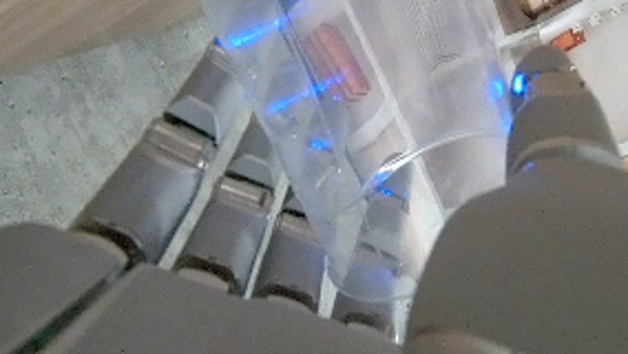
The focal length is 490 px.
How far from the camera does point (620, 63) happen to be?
620 millimetres

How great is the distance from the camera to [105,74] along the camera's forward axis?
574mm

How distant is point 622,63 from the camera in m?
0.619

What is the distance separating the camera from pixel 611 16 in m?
0.603

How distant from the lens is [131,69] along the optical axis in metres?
0.615

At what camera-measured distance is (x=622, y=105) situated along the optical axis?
0.637m

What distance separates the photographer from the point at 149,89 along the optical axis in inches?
24.86

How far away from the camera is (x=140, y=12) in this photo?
48.6cm

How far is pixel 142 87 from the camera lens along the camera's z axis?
2.043 feet
